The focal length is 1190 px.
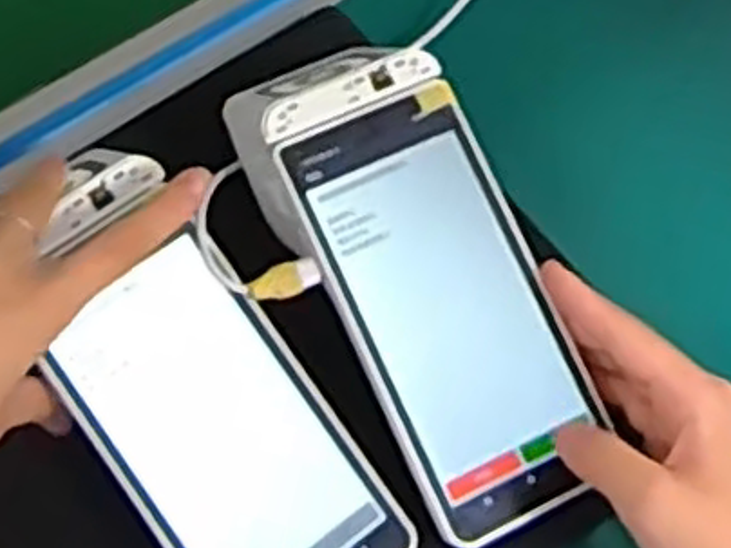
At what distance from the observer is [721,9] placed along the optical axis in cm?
68.2

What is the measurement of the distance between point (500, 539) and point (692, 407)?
85mm

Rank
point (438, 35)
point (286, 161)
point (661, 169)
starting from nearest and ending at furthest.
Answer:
1. point (286, 161)
2. point (438, 35)
3. point (661, 169)

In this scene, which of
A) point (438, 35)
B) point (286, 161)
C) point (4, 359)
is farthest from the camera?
point (438, 35)

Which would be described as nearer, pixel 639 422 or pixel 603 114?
pixel 639 422

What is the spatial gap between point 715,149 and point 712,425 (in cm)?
26.4

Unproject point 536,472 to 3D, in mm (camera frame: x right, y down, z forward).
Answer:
(64, 75, 473)

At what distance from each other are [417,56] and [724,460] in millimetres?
190

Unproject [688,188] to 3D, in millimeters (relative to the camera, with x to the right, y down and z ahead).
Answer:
(168, -46, 655)

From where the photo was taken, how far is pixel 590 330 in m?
0.471

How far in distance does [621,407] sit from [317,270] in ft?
0.442

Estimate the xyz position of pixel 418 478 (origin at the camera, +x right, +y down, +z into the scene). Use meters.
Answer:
(0.019, 0.077, 0.465)

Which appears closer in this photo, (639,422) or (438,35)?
(639,422)

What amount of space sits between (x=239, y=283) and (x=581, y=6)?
31.9cm

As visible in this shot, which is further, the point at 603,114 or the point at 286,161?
the point at 603,114

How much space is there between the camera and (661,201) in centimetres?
64.9

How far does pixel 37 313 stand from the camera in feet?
1.290

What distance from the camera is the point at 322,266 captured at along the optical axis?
0.465 m

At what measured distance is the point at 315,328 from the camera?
465 millimetres

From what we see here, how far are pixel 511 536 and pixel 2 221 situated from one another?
0.729ft

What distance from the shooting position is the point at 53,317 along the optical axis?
15.64 inches

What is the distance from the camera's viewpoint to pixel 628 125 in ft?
2.208

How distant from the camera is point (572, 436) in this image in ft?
1.554
